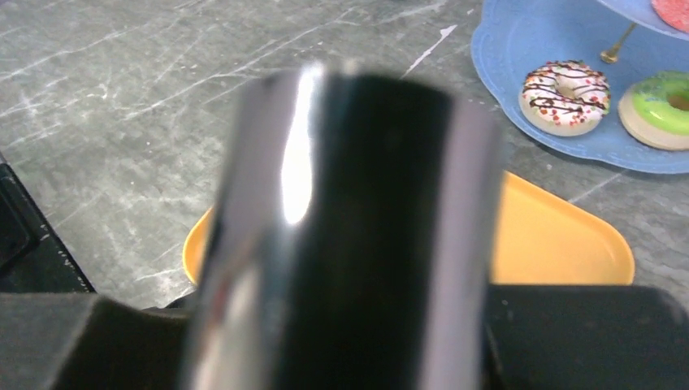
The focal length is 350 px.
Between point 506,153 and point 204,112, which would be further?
point 204,112

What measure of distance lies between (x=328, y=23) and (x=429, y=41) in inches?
4.56

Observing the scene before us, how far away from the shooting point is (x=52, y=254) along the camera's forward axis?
0.324 metres

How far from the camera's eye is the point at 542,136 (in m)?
0.303

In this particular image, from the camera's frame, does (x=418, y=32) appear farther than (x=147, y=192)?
Yes

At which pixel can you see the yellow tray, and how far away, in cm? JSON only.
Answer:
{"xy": [561, 244], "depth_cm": 27.6}

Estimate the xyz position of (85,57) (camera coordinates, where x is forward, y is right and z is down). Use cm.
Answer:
(42.0, -32.0, -16.4)

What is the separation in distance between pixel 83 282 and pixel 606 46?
0.536 metres

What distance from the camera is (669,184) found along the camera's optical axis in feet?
0.944

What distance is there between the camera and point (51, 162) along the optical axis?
0.366m

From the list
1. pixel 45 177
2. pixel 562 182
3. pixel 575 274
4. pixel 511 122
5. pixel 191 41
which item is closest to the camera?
pixel 575 274

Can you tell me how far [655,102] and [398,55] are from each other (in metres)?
0.225

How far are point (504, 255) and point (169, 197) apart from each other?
303 millimetres

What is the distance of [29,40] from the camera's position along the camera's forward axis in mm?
443

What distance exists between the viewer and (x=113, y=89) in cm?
39.5

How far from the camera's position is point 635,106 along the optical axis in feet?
0.929

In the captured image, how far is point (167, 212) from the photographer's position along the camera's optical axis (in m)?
0.328

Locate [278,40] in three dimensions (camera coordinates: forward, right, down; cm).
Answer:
(39.6, -8.2, -17.2)
